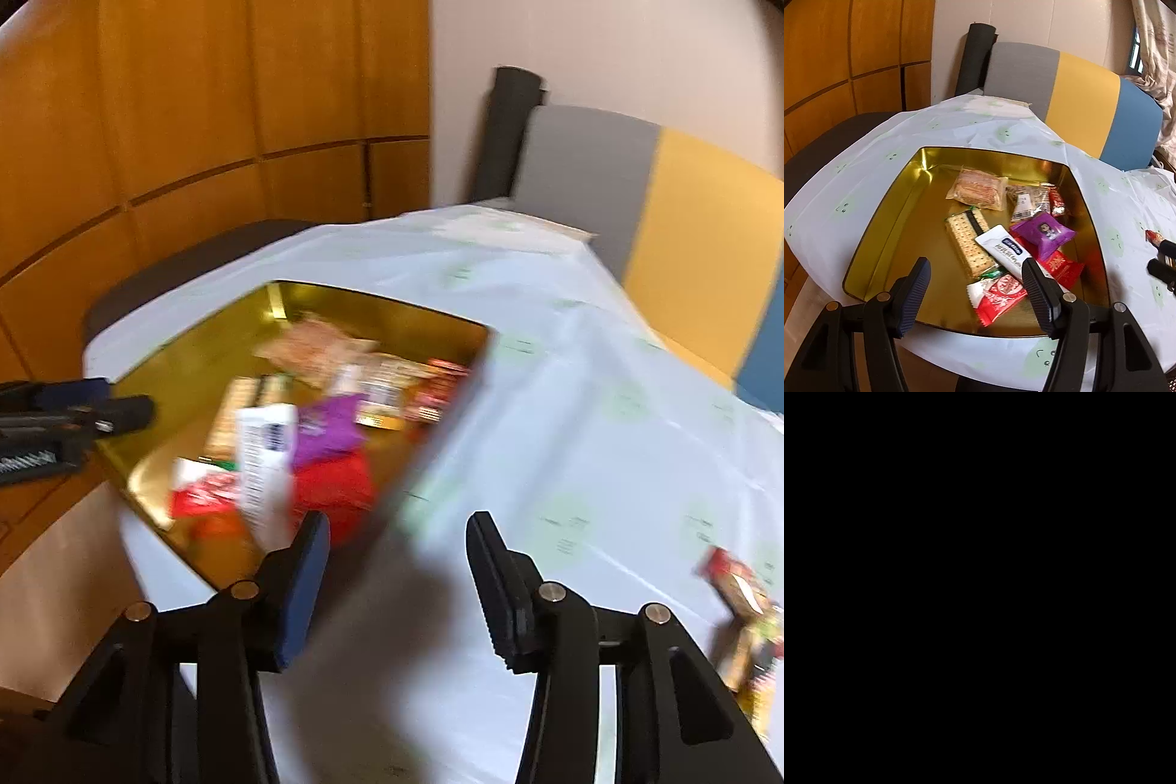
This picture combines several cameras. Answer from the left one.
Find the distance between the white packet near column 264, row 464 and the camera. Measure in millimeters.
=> Somewhere near 241 mm.
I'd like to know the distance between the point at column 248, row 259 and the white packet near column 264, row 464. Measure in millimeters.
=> That's roughly 523 mm.
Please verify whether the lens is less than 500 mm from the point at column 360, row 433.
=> yes
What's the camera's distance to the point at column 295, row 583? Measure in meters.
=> I'd say 0.078 m.
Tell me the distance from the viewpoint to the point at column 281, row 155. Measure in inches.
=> 34.8 in.
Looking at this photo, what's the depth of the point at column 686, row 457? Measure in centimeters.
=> 25.7 cm or so.
